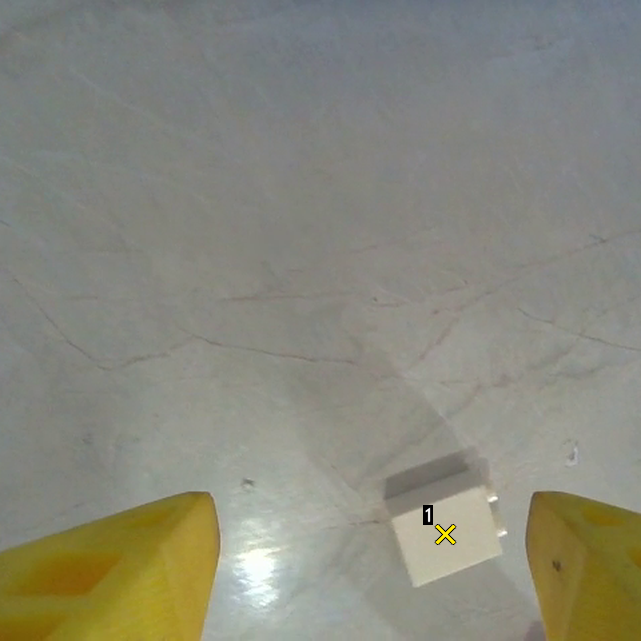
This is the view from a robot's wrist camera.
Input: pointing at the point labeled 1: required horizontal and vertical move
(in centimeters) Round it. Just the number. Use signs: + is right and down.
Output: [3, 9]
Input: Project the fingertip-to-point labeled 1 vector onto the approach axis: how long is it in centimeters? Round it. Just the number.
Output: 8
